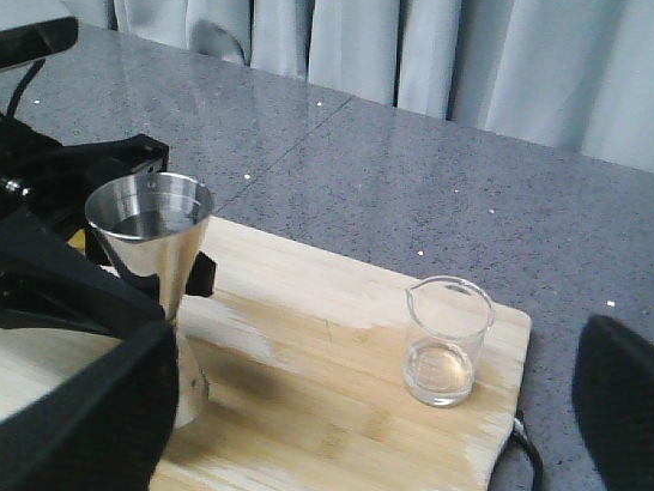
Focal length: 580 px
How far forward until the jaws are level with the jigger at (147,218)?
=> About 125 millimeters along the axis.
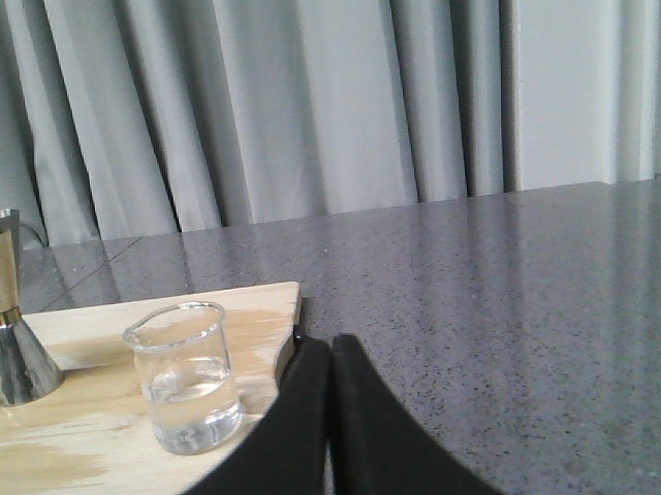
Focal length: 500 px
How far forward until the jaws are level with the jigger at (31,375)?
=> About 171 millimeters along the axis.
